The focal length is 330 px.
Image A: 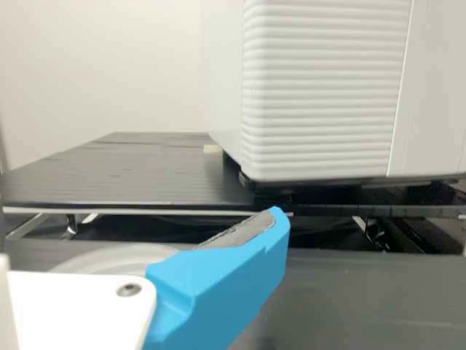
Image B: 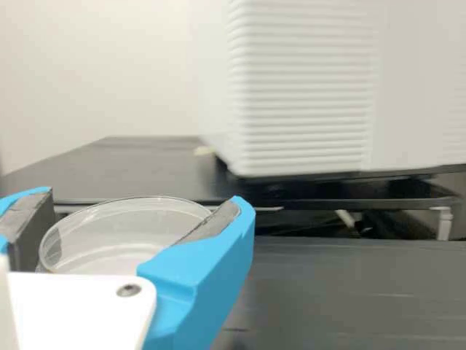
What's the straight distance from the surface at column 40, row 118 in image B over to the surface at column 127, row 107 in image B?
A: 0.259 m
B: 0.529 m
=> A
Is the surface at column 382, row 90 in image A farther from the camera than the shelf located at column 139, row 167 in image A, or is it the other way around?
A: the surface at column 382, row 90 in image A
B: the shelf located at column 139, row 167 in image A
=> B
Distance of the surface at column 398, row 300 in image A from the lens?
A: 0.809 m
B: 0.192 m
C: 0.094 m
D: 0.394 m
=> B
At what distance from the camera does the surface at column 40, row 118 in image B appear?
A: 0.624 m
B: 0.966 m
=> B
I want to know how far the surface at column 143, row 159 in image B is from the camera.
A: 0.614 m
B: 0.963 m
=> A
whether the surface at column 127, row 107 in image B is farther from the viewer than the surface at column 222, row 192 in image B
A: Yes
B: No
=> A
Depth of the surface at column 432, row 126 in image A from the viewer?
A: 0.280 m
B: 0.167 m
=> A
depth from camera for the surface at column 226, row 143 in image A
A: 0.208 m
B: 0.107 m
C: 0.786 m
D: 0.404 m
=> D
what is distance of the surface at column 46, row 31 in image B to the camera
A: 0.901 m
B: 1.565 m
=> A
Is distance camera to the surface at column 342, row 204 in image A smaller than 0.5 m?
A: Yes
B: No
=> A
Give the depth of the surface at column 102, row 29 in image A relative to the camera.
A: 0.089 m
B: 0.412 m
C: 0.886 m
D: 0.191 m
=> C
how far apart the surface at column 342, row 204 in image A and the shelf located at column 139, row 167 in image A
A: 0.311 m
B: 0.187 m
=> A
